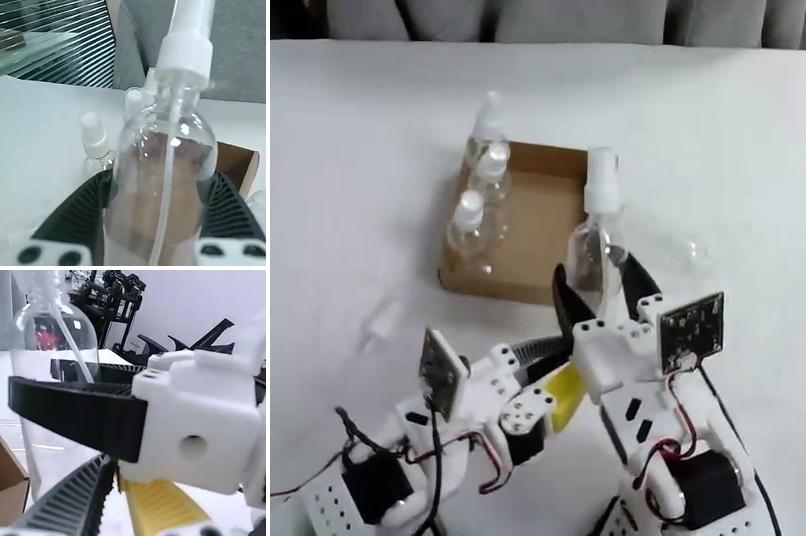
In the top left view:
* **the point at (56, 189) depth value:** 36.9 cm.
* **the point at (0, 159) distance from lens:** 44.7 cm.
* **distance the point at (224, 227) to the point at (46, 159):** 38.5 cm.
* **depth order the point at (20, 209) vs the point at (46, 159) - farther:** The point at (46, 159).
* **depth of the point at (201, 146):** 9.9 cm.
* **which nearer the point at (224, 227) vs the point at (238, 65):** The point at (224, 227).
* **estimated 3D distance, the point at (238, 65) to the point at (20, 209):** 41.7 cm.
